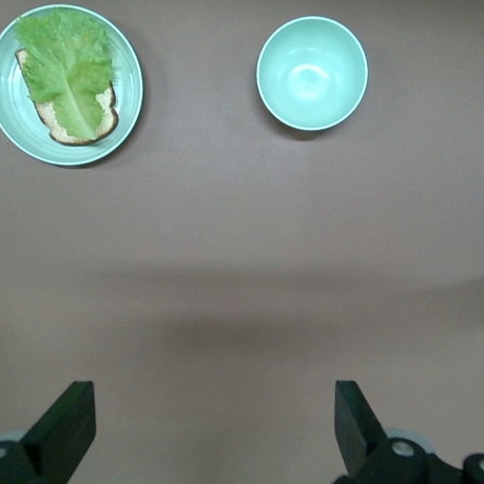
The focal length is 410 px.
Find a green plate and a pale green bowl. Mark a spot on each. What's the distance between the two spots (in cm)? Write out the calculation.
Green plate: pixel (14, 112), depth ≈ 53.3 cm
Pale green bowl: pixel (312, 64), depth ≈ 52.8 cm
Difference across the image ≈ 39.6 cm
Depth difference = 53.3 - 52.8 = 0.5 cm
Distance = √(difference across the image² + depth difference²) = √(39.6² + 0.5²) = 39.6 cm
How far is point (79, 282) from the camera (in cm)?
57.6
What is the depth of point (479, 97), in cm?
55.0
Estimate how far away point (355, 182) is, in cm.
56.2
